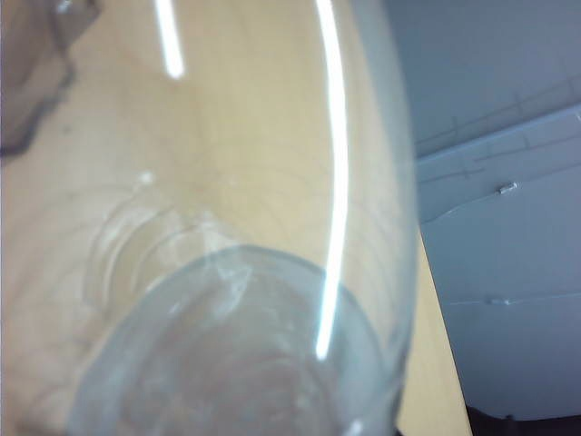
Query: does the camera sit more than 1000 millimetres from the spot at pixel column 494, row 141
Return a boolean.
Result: True
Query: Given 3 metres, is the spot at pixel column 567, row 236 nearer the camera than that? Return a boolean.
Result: True
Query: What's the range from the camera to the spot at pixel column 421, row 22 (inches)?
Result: 67.1 inches.
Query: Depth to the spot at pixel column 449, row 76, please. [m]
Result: 1.654 metres.
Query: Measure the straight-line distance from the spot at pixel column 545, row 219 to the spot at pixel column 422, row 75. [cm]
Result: 73.4 centimetres.
